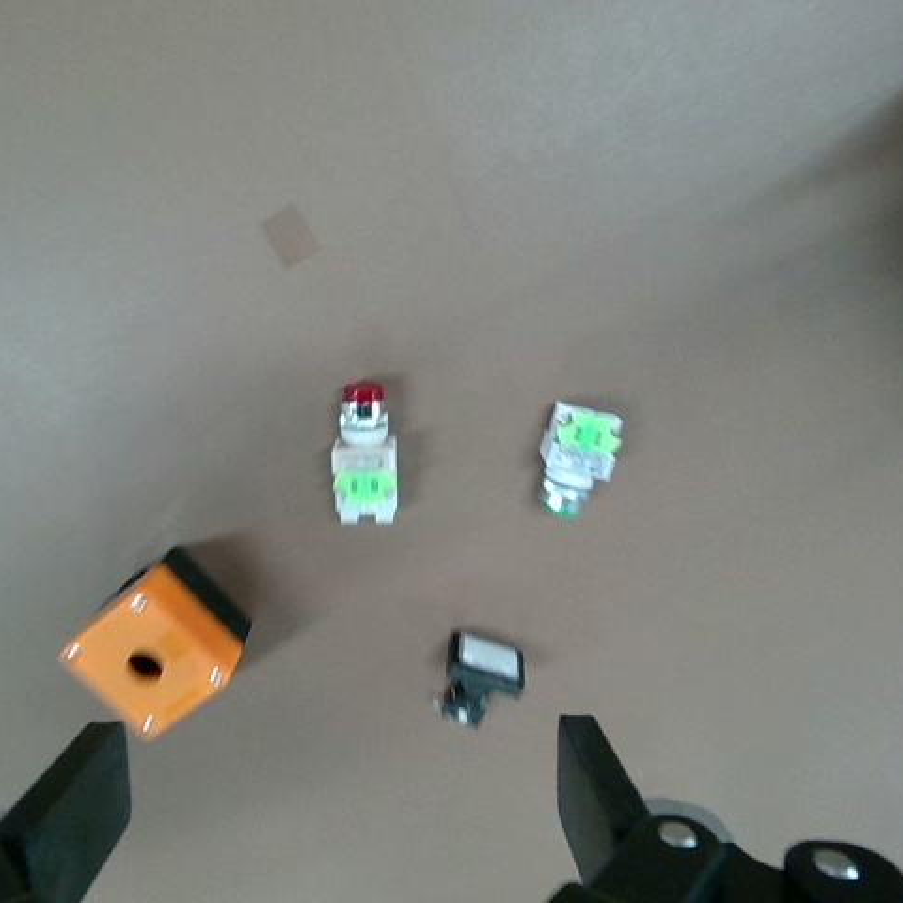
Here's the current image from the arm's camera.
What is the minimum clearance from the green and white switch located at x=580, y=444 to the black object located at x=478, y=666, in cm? 9.9 centimetres
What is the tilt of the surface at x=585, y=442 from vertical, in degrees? 82°
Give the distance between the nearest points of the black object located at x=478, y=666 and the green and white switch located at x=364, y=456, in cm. 9.1 centimetres
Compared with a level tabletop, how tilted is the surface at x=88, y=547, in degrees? 0°
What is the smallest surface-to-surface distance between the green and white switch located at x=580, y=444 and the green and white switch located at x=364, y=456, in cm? 8.2 centimetres
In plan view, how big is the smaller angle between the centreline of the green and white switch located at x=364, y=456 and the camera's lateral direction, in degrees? 89°
